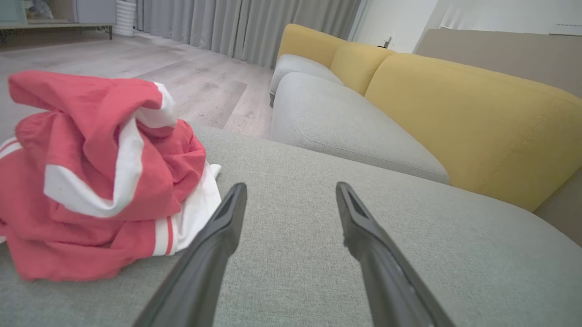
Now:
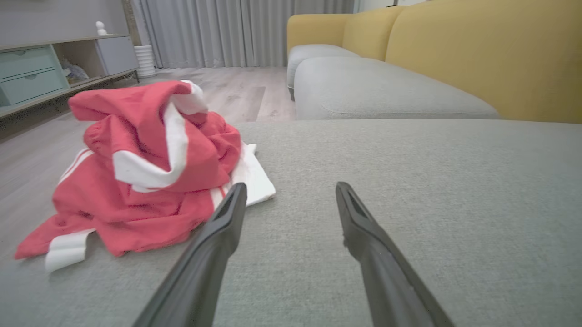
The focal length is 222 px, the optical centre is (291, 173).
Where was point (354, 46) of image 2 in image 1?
[341, 72]
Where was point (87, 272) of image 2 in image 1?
out of view
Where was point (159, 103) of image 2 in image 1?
[117, 121]
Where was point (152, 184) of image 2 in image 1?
[86, 211]
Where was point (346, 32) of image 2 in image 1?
[336, 57]
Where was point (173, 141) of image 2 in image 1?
[123, 169]
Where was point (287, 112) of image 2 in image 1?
[263, 117]
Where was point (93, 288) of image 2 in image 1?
out of view
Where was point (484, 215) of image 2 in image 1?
hidden
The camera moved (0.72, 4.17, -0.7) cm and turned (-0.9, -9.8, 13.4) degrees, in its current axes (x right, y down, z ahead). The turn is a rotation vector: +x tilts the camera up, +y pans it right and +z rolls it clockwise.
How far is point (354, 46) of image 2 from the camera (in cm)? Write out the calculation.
Same point in image 1: (341, 72)
Lens distortion: small
Without the rotation = (341, 72) rotated by (0.9, 9.8, -13.4) degrees = (356, 49)
Parallax in y = 49 - 46 = 3 px, too small to triangulate
Depth ~ 207.2 cm
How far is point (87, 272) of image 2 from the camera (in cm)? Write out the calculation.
Same point in image 1: out of view, so can't triangulate
Depth ~ 16.9 cm
